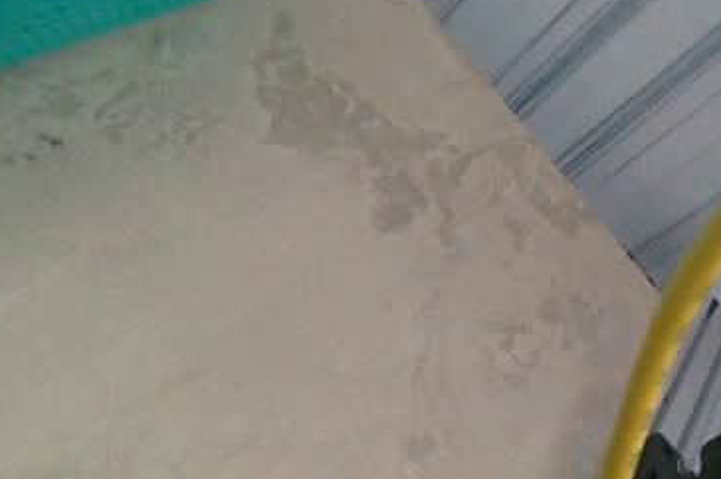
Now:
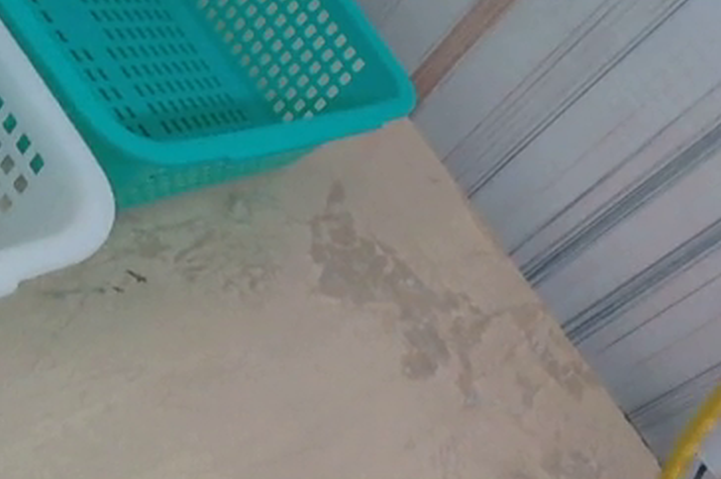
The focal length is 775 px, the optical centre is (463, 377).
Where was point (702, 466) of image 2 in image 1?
[713, 301]
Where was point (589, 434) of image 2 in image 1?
[588, 276]
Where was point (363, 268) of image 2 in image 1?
[320, 110]
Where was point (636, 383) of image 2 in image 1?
[640, 216]
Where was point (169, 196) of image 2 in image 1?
[79, 42]
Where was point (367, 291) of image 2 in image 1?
[326, 137]
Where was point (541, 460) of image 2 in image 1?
[536, 308]
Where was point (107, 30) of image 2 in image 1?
out of view
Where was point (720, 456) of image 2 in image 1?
out of view
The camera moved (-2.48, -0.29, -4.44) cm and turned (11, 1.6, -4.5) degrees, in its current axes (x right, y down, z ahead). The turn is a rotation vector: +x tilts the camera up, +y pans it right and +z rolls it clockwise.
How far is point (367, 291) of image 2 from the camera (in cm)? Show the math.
Match in image 1: (326, 137)
Lens distortion: small
Without the rotation = (326, 137) rotated by (-11, -1.6, 4.5) degrees = (322, 281)
Shift in x = 322 - 367 = -45 px
Pixels from centre = 322 - 463 = -141 px
Depth = (focal length · move right - pixels from centre · move ahead) / shift = (775 · (-2.48) - (-141) · (-4.44)) / (-45) = (-1922 - 626.04) / (-45) = -2548.04 / (-45) = 56.6 cm
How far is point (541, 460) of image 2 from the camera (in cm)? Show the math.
Match in image 1: (536, 308)
Lens distortion: small
Without the rotation = (536, 308) rotated by (-11, -1.6, 4.5) degrees = (514, 462)
Shift in x = 514 - 541 = -27 px
Pixels from centre = 514 - 463 = 51 px
Depth = (focal length · move right - pixels from centre · move ahead) / shift = (775 · (-2.48) - 51 · (-4.44)) / (-27) = (-1922 - (-226.44)) / (-27) = -1695.56 / (-27) = 62.8 cm
